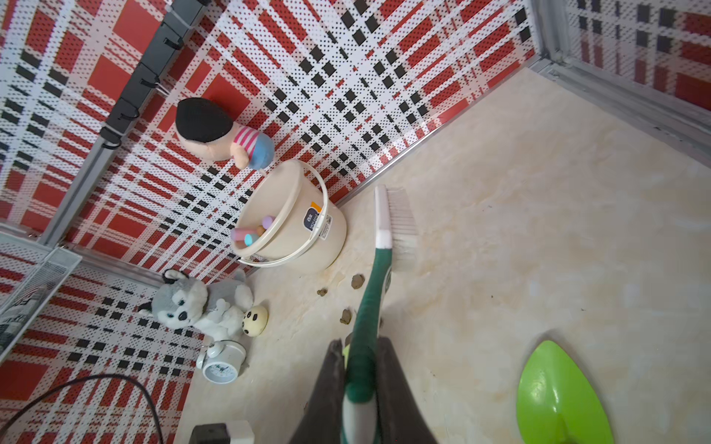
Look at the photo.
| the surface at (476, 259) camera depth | 36.9 cm. |
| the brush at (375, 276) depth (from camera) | 12.8 cm. |
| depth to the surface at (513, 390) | 27.2 cm. |
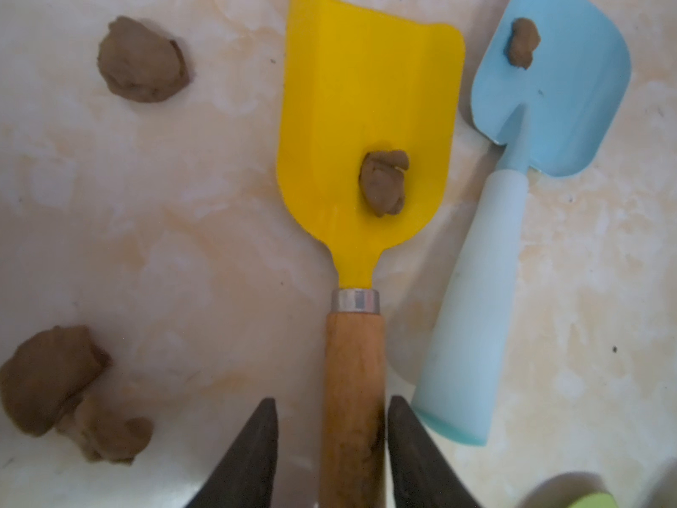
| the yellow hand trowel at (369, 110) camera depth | 11.1 cm. |
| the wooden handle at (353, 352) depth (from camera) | 9.5 cm. |
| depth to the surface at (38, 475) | 9.1 cm. |
